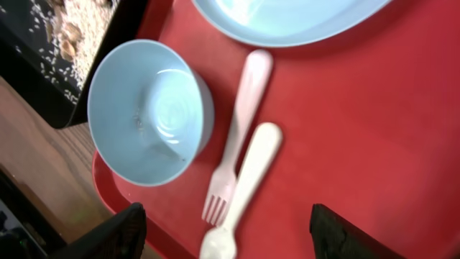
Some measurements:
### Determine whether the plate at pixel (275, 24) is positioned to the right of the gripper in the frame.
Yes.

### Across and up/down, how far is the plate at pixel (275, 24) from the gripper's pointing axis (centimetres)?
Right: 3.9 cm, then up: 7.0 cm.

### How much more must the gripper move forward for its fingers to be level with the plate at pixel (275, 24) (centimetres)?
About 13.8 cm.

